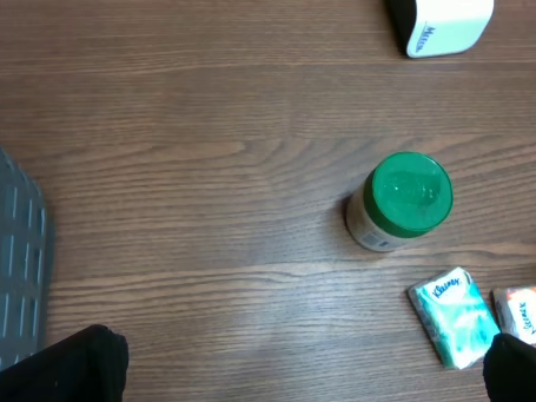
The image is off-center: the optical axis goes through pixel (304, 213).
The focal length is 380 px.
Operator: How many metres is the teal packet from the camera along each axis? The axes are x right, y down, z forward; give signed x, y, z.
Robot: (0.130, 0.088, 0.325)
